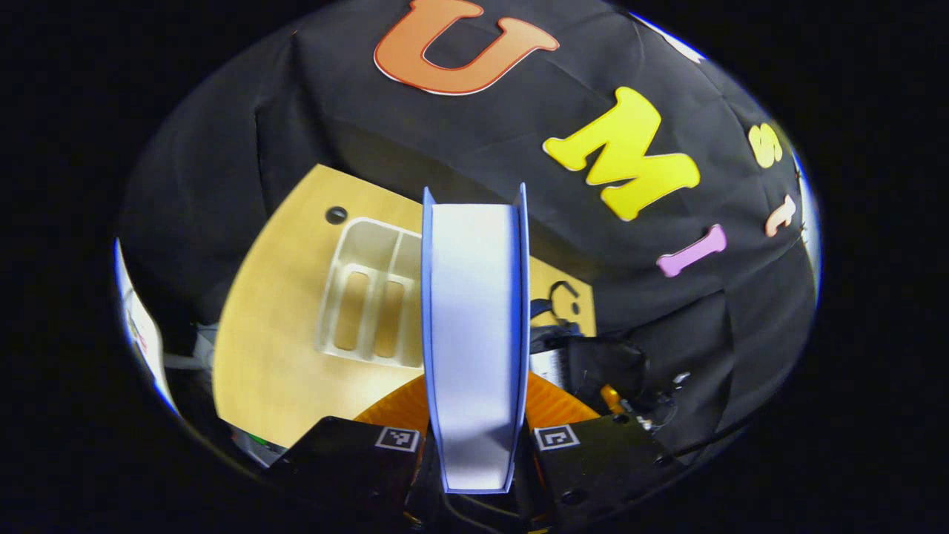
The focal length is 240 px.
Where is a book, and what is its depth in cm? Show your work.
Pixel: (475, 334)
Edges: (422, 340), (528, 339)
Span in the image = sqrt((528 - 422)^2 + (340 - 339)^2) = 106 px
Physical span: about 4.3 cm
Depth = focal length * physical span / span in the image = 240 * 4.3 / 106 = 9.7 cm
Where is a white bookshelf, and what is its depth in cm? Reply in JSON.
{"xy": [371, 297], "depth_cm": 45.1}
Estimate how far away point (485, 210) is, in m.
0.098
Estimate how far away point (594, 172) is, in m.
0.432
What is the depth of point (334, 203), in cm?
48.0
